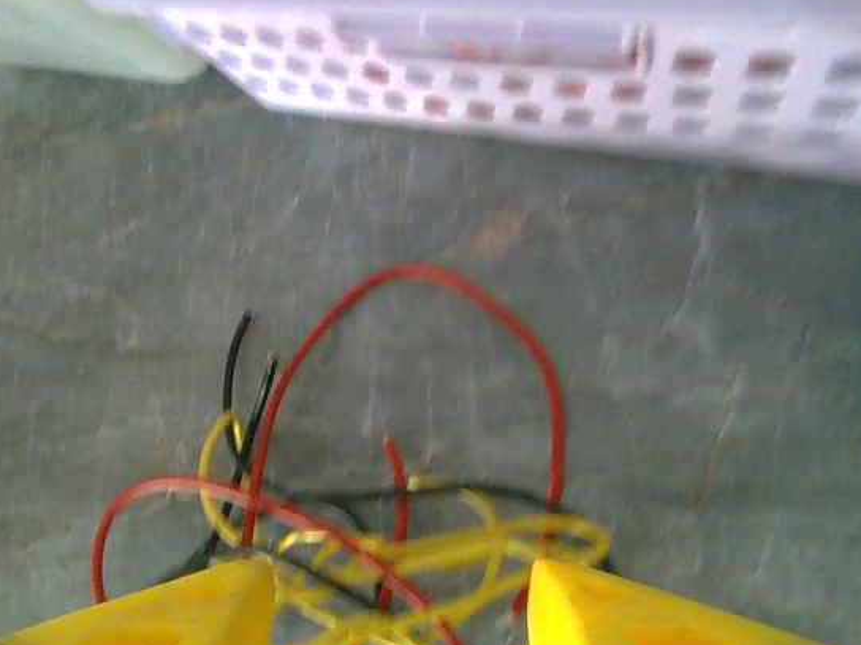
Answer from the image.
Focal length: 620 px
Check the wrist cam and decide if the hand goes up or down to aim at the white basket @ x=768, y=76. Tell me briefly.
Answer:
Up, toward the white basket @ x=768, y=76.
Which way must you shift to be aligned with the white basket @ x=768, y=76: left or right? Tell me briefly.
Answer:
The white basket @ x=768, y=76? right.
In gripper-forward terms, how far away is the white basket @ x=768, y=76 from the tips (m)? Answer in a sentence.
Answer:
The white basket @ x=768, y=76 is 0.073 meters ahead.
